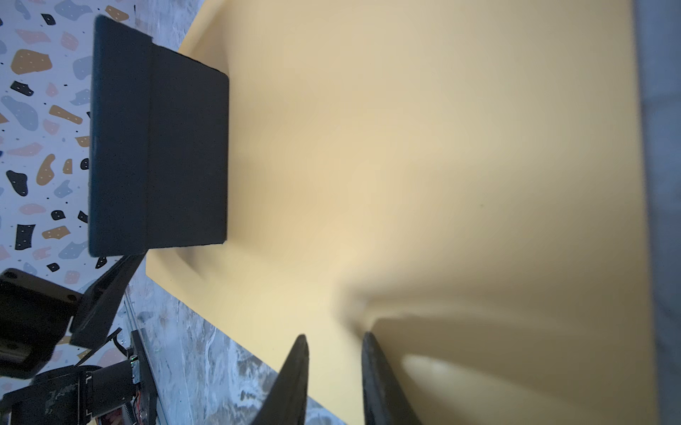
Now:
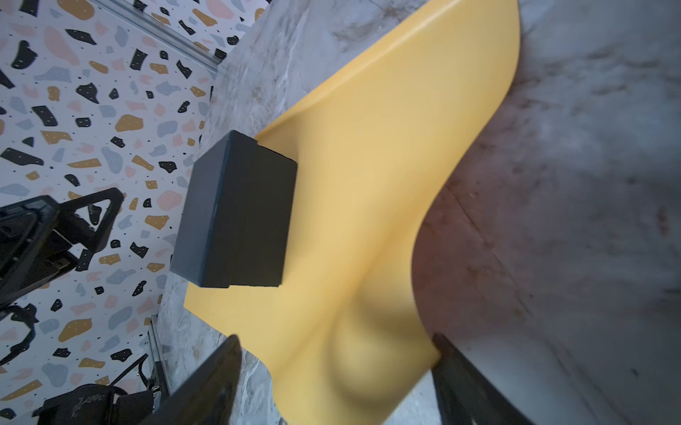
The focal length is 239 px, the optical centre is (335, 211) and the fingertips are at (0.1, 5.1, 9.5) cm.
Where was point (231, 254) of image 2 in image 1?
[136, 212]
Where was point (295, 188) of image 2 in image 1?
[229, 115]
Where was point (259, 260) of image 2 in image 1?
[185, 215]
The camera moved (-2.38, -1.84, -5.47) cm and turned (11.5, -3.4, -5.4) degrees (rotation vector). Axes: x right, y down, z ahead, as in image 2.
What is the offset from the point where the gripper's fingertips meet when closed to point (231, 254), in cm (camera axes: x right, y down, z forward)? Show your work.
Match in image 1: (136, 212)
Lens distortion: small
Without the rotation = (136, 212) rotated by (-11.5, 3.4, 5.4) degrees = (155, 242)
Parallax in x = 155 − 231 = -76 px
Pixels from centre = 155 − 335 = -180 px
Depth = (focal length × move right − pixels from centre × move ahead) ÷ parallax = (239 × (-2.38) − (-180) × (-5.47)) ÷ (-76) = (-568.82 − 984.6) ÷ (-76) = -1553.42 ÷ (-76) = 20.4 cm
Right of the camera ≈ -8.9 cm
Down from the camera ≈ 3.4 cm
From the fingertips = (right, down, depth) − fingertips = (-8.9, 3.4, 20.4) − (0.1, 5.1, 9.5) = (-9.0, -1.7, 10.9) cm
Between the fingers? no
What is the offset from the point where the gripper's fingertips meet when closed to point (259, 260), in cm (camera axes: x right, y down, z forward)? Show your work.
Match in image 1: (185, 215)
Lens distortion: small
Without the rotation = (185, 215) rotated by (-11.5, 3.4, 5.4) degrees = (200, 249)
Parallax in x = 200 − 259 = -59 px
Pixels from centre = 200 − 335 = -135 px
Depth = (focal length × move right − pixels from centre × move ahead) ÷ parallax = (239 × (-2.38) − (-135) × (-5.47)) ÷ (-59) = (-568.82 − 738.45) ÷ (-59) = -1307.27 ÷ (-59) = 22.2 cm
Right of the camera ≈ -7.1 cm
Down from the camera ≈ 4.3 cm
From the fingertips = (right, down, depth) − fingertips = (-7.1, 4.3, 22.2) − (0.1, 5.1, 9.5) = (-7.2, -0.8, 12.7) cm
Between the fingers? no
